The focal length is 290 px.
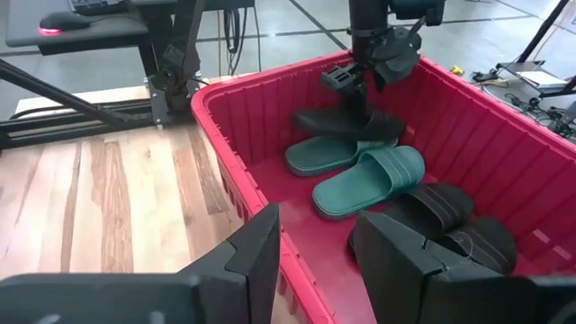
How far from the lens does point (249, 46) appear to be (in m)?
2.90

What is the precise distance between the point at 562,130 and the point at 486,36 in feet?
6.04

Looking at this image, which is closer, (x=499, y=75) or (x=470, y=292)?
(x=470, y=292)

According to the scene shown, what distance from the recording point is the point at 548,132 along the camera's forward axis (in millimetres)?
422

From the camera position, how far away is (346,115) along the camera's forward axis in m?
0.58

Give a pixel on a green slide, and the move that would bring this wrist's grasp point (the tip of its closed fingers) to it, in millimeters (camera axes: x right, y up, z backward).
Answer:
[320, 155], offset (57, 37, -505)

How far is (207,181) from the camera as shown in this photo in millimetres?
594

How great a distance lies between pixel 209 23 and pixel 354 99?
2.92 meters

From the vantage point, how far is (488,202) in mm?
523

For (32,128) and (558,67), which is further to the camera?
(558,67)

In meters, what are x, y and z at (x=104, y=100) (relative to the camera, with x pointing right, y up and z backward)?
(-0.466, 0.161, -0.732)

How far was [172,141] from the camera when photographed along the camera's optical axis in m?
0.66

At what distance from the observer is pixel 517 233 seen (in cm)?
49.4

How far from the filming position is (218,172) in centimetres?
61.4

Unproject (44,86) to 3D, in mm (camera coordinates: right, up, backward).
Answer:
(-468, 148, -552)

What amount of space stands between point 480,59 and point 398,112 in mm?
3265

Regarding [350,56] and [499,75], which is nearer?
[350,56]

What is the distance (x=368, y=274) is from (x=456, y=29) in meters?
4.57
